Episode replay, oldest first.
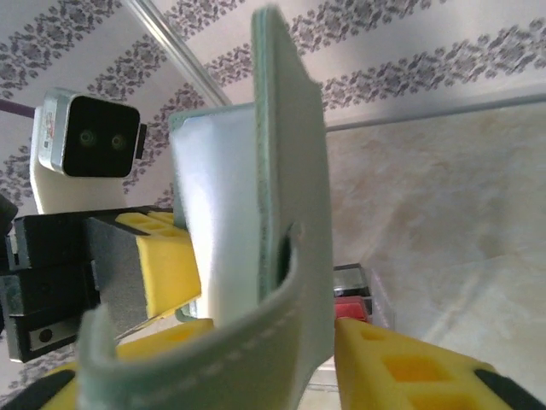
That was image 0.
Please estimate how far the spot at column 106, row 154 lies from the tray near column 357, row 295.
It's about 30.0 centimetres.
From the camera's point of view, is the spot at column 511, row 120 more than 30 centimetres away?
yes
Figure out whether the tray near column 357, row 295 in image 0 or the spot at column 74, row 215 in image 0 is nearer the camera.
The spot at column 74, row 215 in image 0 is the nearer one.
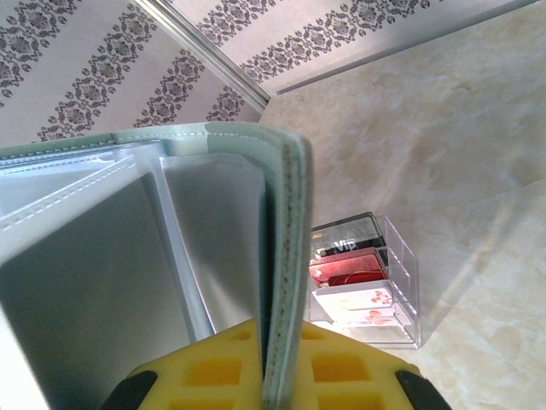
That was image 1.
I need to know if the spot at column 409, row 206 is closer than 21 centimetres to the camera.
no
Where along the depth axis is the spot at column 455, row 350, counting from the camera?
It's roughly 29.4 centimetres from the lens.
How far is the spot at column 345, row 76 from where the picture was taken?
Maybe 65.6 centimetres.
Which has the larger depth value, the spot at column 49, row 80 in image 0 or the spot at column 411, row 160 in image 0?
Farther: the spot at column 49, row 80 in image 0
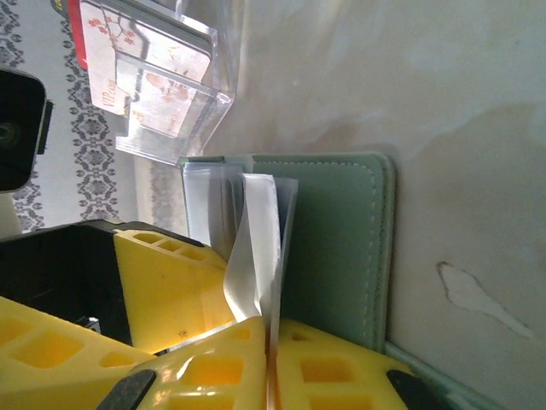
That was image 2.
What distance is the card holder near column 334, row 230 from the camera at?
8.2 centimetres.
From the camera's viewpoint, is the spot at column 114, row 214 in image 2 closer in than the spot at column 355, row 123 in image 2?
no
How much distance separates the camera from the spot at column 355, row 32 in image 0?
It's about 56.2 centimetres away.
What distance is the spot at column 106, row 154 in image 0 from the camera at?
The camera is 18.4 centimetres from the spot at column 106, row 154 in image 0.
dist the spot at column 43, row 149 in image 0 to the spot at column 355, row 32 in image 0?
Around 53.9 centimetres, point to point.
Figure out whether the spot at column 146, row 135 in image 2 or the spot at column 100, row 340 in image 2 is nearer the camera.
I'd say the spot at column 100, row 340 in image 2.
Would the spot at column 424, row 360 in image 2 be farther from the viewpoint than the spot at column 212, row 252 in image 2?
no
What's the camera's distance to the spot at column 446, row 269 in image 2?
Roughly 6.0 centimetres.
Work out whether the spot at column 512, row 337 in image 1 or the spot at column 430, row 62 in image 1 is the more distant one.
The spot at column 430, row 62 in image 1 is the farther one.
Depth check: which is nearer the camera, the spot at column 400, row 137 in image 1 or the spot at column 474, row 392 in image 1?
Should be the spot at column 474, row 392 in image 1.
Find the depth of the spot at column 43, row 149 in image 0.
That's 17.0 centimetres.
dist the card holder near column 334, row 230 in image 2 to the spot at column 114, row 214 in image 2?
I get 69.7 centimetres.
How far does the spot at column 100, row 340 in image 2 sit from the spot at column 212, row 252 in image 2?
Approximately 7.2 centimetres.
